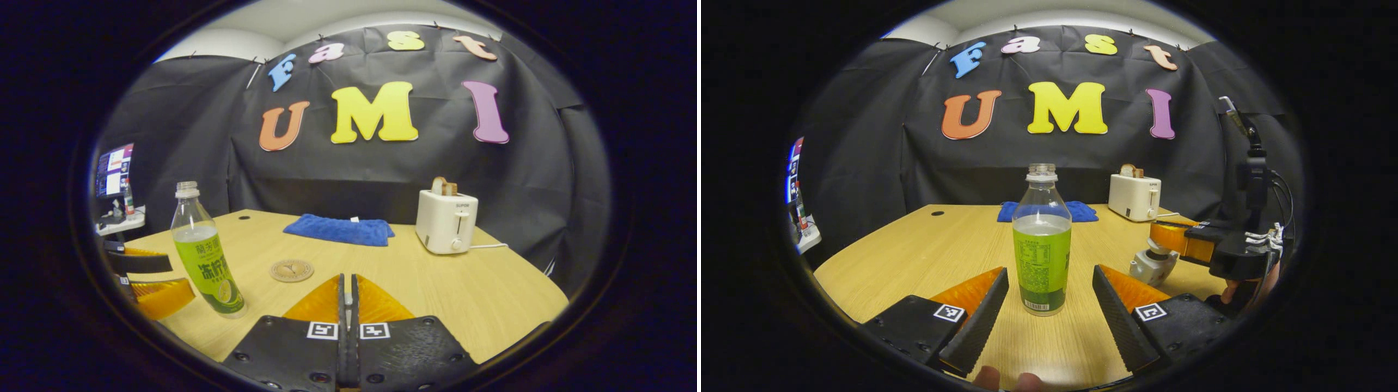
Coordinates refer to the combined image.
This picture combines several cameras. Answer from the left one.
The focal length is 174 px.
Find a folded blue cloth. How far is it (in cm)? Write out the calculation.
Position in the image: (337, 229)
Edge pixels: (289, 224), (394, 234)
Size in the image = √((394 − 289)² + (234 − 224)²) = 105 px
Physical size ≈ 35.6 cm
Depth = focal length × physical size / size in the image = 174 × 35.6 / 105 = 59.0 cm
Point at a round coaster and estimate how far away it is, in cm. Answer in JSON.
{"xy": [292, 269], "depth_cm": 30.3}
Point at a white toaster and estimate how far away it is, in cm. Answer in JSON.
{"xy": [446, 220], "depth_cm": 35.3}
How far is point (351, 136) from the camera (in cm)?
64.2
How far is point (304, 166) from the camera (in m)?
0.727
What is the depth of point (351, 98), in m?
0.624
